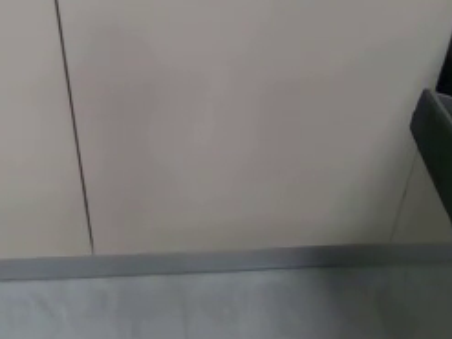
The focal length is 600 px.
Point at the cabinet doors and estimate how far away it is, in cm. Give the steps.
Location: (264, 21)
Edge pixels: (63, 27), (451, 27)
Span in the image = 451 - 63 = 388 px
True span ~ 40.6 cm
Distance = focal length * true span / span in the image = 600 * 40.6 / 388 = 62.8 cm
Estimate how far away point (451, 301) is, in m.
0.877
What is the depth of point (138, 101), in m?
0.672
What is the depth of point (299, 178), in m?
0.751
